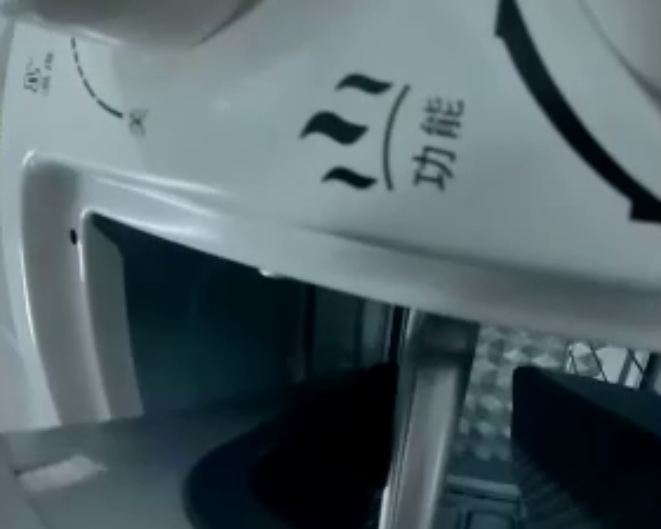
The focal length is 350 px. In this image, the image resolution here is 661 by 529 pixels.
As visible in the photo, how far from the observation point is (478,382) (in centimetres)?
30.0

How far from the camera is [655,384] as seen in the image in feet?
0.590

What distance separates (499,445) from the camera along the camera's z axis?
1.041 feet

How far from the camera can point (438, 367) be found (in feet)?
0.277

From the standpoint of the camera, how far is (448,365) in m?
0.083

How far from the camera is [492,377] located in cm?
29.4

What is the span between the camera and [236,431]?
6.8cm

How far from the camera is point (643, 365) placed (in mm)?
194
